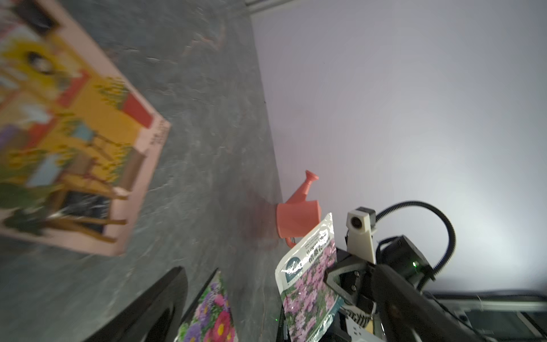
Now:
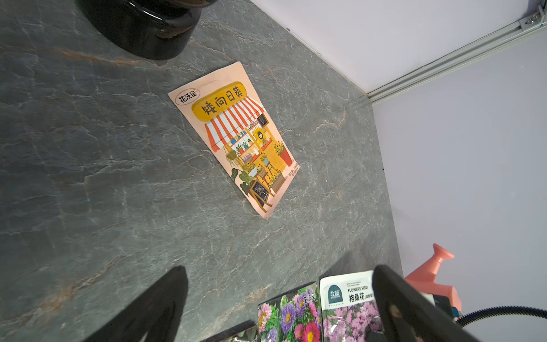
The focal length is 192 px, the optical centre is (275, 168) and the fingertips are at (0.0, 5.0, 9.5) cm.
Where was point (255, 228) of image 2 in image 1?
[97, 279]
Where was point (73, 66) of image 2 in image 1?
out of view
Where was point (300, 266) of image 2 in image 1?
[196, 266]
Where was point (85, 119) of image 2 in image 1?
out of view
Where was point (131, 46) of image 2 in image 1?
out of view
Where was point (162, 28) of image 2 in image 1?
out of view
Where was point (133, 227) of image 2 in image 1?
out of view
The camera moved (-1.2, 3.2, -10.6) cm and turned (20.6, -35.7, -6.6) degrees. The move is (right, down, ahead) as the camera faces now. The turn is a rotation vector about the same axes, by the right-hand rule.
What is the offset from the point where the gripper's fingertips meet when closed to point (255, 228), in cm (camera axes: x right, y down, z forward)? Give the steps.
Same point in image 1: (97, 279)
Lens distortion: small
Corrected for the turn = (97, 279) rotated by (-20.6, 35.7, 6.6) degrees = (220, 322)
Shift in y = 322 - 228 = 94 px
Pixels from centre = 322 - 168 = 154 px
Depth = (focal length * move down - pixels from centre * move ahead) / shift = (192 * 3.2 - 154 * (-10.6)) / 94 = (614.4 - (-1632.4)) / 94 = 2246.8 / 94 = 23.9 cm
Right of the camera: about -2.5 cm
Down from the camera: about 6.9 cm
From the fingertips = (right, down, depth) - fingertips = (-2.5, 6.9, 23.9) - (0.0, 5.0, 9.5) = (-2.5, 1.9, 14.4) cm
Between the fingers? no
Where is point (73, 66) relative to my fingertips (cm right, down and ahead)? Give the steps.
Same point in image 1: out of view, so can't triangulate
Estimated depth: about 15.1 cm
Right of the camera: about -15.9 cm
Down from the camera: about -7.6 cm
From the fingertips = (right, down, depth) - fingertips = (-15.9, -7.6, 15.1) - (0.0, 5.0, 9.5) = (-15.9, -12.6, 5.6) cm
Between the fingers? no
